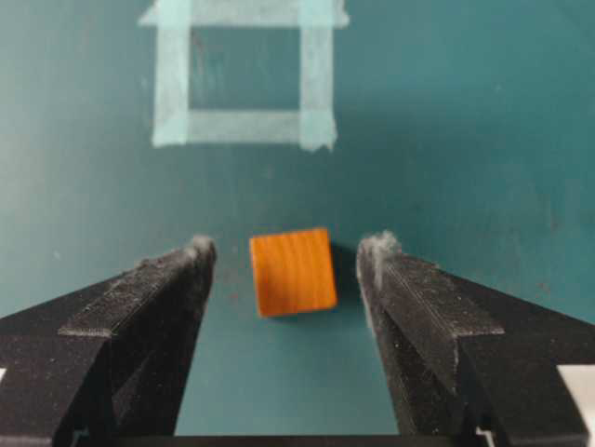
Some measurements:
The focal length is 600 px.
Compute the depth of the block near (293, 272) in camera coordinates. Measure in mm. It's roughly 185 mm from the lens.
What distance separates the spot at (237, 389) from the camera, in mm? It's 211 mm away.
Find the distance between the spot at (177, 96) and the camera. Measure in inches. That's 9.1 in.
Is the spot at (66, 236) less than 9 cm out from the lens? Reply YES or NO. NO.
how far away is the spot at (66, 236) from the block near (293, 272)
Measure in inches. They're about 3.5 in apart.
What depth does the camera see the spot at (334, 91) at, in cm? It's about 23.3 cm away.
